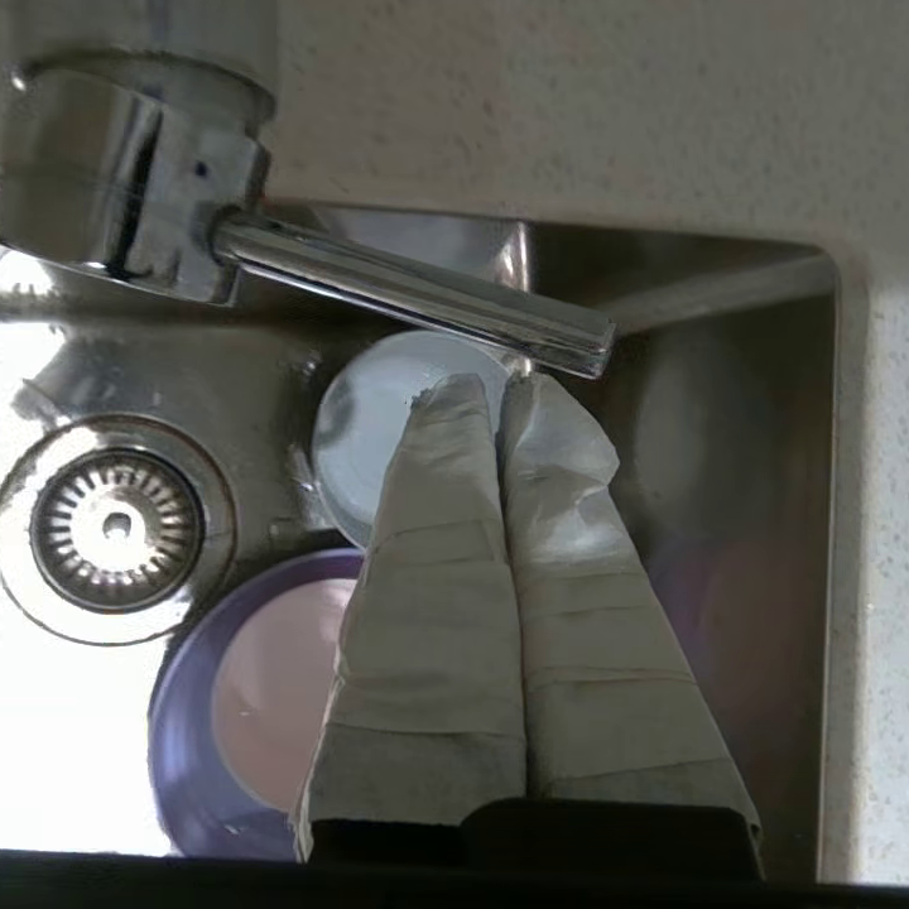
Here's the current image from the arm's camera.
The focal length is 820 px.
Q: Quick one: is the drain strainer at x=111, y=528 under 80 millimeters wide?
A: no
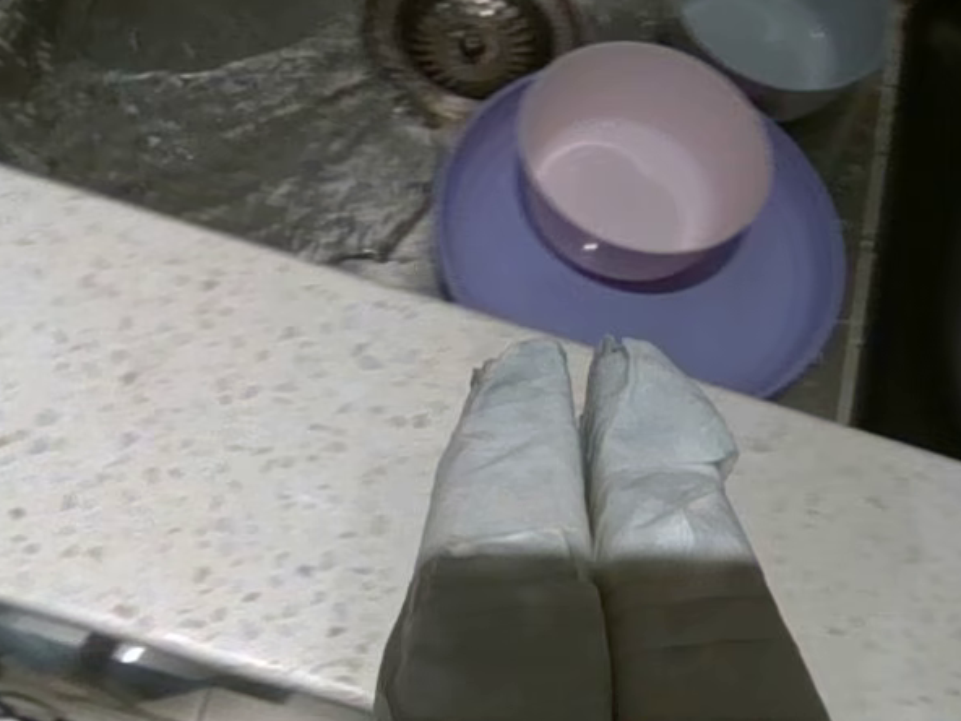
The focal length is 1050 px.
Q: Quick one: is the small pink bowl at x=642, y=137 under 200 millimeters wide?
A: yes
